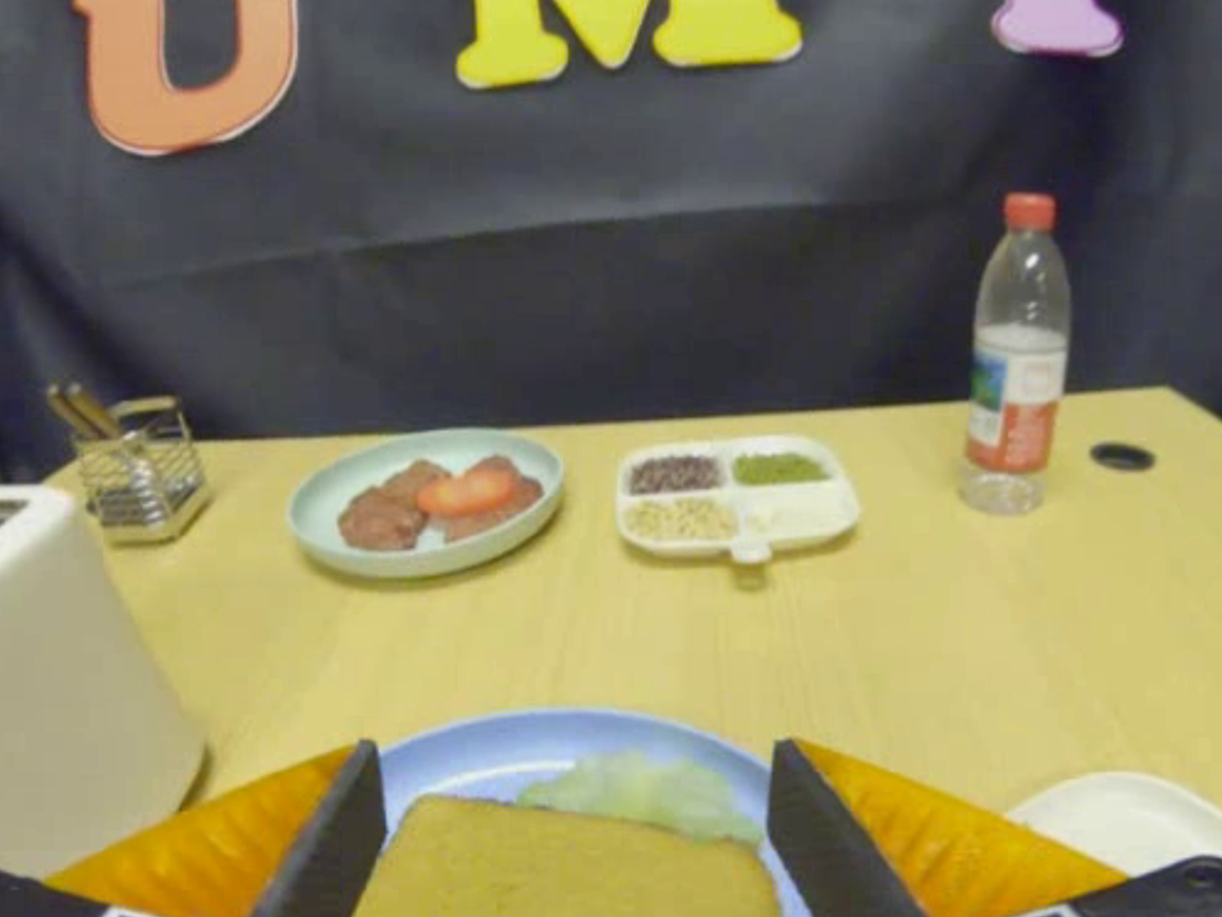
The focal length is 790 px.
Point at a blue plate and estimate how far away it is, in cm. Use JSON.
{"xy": [483, 758], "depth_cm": 28.2}
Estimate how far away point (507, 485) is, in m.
0.56
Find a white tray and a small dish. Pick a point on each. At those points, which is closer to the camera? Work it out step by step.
White tray: pixel (788, 517), depth ≈ 49.6 cm
Small dish: pixel (448, 443), depth ≈ 63.9 cm
Compare the depths: 49.6 < 63.9
Closer to the camera: white tray
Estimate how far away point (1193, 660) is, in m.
0.30
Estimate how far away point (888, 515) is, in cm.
51.5
